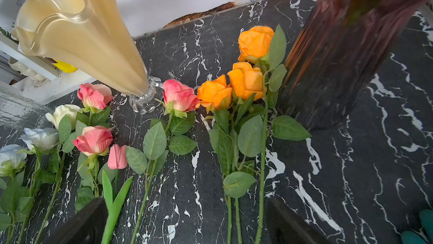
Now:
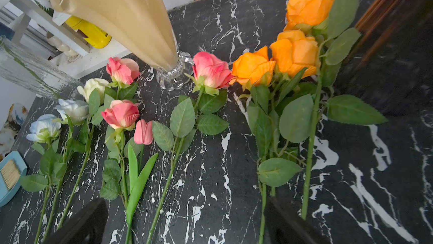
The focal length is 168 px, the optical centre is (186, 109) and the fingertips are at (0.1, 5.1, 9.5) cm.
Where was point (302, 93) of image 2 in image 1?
[254, 113]
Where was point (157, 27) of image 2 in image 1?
[126, 60]
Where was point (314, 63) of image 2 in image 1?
[261, 89]
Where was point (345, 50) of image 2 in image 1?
[280, 81]
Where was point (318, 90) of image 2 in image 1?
[265, 111]
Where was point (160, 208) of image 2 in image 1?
[137, 232]
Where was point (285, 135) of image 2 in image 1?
[243, 151]
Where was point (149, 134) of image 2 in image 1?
[123, 158]
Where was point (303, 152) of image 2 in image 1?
[258, 164]
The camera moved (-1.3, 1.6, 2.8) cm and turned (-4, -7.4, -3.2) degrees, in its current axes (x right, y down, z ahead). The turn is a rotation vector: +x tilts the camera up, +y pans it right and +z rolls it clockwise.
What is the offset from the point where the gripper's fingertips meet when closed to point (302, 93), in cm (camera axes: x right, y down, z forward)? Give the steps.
Match in image 1: (254, 113)
Lens distortion: small
Without the rotation = (254, 113) rotated by (4, 7.4, 3.2) degrees = (281, 106)
Disparity in x = 281 - 302 = -21 px
Pixels from centre = 281 - 186 = 95 px
Depth = (focal length * move right - pixels from centre * move ahead) / disparity = (168 * (-1.3) - 95 * 2.8) / (-21) = (-218.4 - 266) / (-21) = -484.4 / (-21) = 23.1 cm
Right of the camera = (x - centre x) * depth / focal length = (302 - 186) * 23.1 / 168 = 16.0 cm
Down from the camera = (y - centre y) * depth / focal length = (93 - 109) * 23.1 / 168 = -2.2 cm
From the fingertips = (right, down, depth) - fingertips = (16.0, -2.2, 23.1) - (0.1, 5.1, 9.5) = (15.9, -7.3, 13.6) cm
If I closed now, would that point be between the fingertips? no
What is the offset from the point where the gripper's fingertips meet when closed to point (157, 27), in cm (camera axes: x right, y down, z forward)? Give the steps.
Match in image 1: (126, 60)
Lens distortion: small, but non-square pixels can throw off triangulation
Estimated depth: about 24.9 cm
Right of the camera: about -4.3 cm
Down from the camera: about -11.3 cm
From the fingertips = (right, down, depth) - fingertips = (-4.3, -11.3, 24.9) - (0.1, 5.1, 9.5) = (-4.4, -16.4, 15.4) cm
If I closed now, would that point be between the fingertips? no
